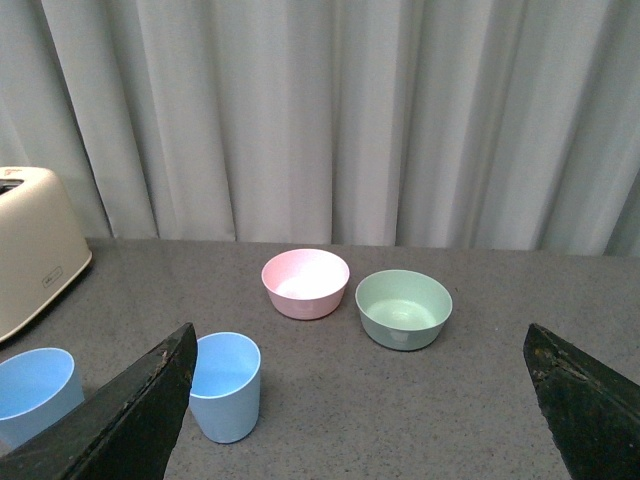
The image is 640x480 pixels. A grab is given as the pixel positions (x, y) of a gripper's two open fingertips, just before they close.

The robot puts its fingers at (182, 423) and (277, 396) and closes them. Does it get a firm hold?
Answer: Yes

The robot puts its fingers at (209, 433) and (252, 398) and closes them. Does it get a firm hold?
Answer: No

